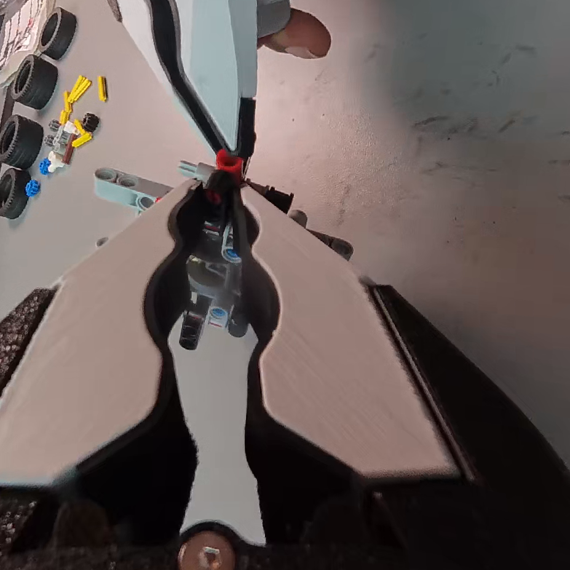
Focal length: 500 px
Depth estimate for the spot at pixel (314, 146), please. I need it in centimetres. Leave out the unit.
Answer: 20.6
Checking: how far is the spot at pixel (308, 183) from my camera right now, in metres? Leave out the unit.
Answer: 0.204
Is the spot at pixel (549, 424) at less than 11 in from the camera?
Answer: Yes
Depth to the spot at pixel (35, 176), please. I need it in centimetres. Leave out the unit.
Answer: 39.1
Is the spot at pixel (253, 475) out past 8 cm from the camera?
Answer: Yes
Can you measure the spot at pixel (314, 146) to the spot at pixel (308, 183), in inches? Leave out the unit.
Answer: 0.6
